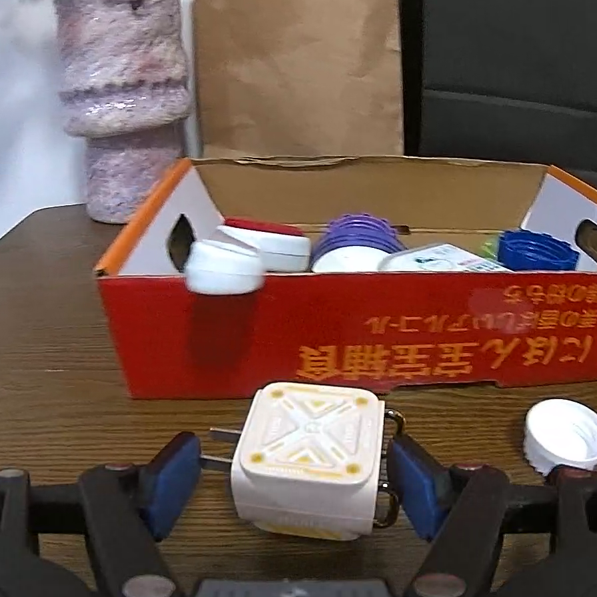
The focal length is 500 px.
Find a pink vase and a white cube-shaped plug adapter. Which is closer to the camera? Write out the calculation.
Pink vase: pixel (120, 95), depth ≈ 39.4 cm
White cube-shaped plug adapter: pixel (307, 462), depth ≈ 13.4 cm
Comparison: 13.4 < 39.4
Answer: white cube-shaped plug adapter
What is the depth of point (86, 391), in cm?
25.0
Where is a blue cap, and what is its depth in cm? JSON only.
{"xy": [538, 252], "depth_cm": 28.8}
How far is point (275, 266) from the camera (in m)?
0.27
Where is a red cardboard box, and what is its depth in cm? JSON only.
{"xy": [404, 328], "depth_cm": 21.9}
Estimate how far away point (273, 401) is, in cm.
15.4
